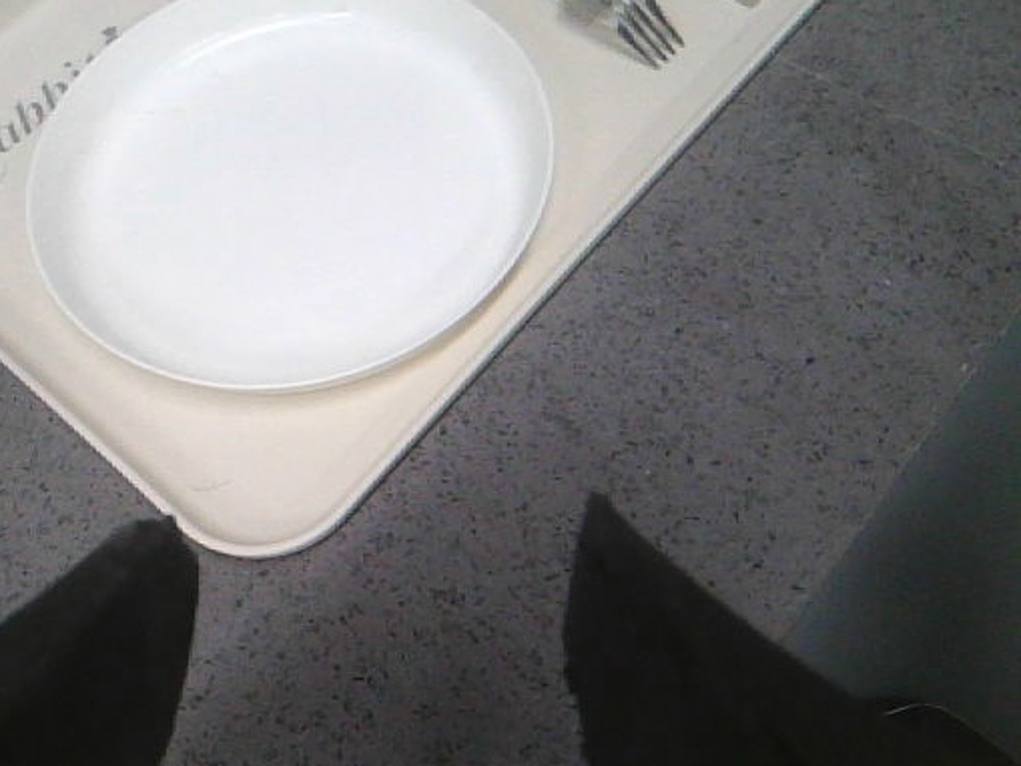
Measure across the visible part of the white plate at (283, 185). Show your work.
True size ≈ 18.4 cm
Edges: (39, 263), (543, 95)
Size in the image = √((543 - 39)² + (263 - 95)²) = 531 px
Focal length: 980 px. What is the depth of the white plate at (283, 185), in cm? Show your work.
Distance = focal length × true size / size in the image = 980 × 18.4 / 531 = 34.0 cm
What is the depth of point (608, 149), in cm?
35.2
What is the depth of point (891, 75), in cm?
35.5
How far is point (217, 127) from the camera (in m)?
0.376
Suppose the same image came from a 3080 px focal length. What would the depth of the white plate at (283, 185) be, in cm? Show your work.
Distance = focal length × true size / size in the image = 3080 × 18.4 / 531 = 106.7 cm
